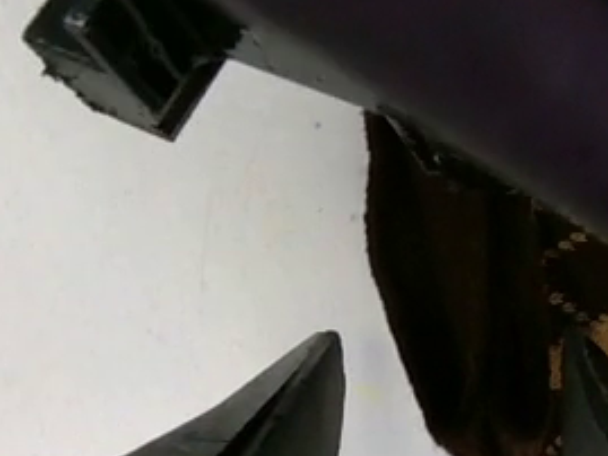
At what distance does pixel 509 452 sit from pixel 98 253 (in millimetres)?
97

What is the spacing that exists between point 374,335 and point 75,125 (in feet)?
0.248

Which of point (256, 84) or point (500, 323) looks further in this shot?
point (256, 84)

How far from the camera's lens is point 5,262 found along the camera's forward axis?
0.210 m

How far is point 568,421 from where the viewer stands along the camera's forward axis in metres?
0.128

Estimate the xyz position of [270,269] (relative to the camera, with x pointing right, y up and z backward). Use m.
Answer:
(-0.006, -0.009, -0.189)

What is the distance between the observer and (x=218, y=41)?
68 mm

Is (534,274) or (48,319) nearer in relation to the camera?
(534,274)

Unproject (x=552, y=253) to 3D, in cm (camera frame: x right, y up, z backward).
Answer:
(4.6, -0.5, -16.0)

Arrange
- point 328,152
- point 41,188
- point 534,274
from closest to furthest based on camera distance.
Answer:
point 534,274
point 328,152
point 41,188

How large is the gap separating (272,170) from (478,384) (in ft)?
0.197

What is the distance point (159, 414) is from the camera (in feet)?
0.677

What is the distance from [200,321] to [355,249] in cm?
3.9

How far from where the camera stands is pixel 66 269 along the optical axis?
20.5cm

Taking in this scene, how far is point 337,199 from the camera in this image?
18.1cm

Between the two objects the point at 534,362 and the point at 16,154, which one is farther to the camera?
the point at 16,154

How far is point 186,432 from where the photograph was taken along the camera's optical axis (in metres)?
0.106

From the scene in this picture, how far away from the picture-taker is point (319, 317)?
7.41 inches

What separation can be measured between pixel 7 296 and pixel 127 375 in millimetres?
32

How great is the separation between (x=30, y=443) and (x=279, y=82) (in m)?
0.105

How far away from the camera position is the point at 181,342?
0.656 feet

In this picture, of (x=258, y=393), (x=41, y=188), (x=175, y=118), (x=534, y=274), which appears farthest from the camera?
(x=41, y=188)

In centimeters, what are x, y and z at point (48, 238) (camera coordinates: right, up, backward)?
(-5.4, -0.2, -20.5)
